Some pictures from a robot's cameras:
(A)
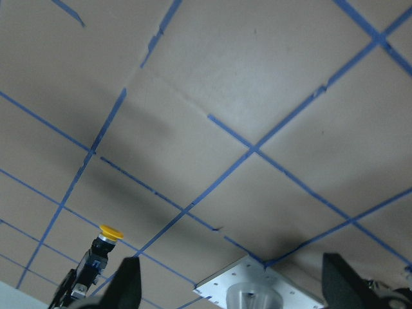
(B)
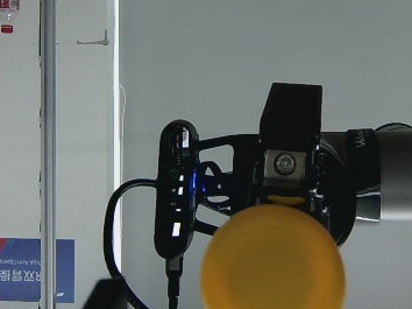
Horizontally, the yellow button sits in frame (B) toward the right.
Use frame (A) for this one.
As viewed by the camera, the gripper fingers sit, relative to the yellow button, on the right.
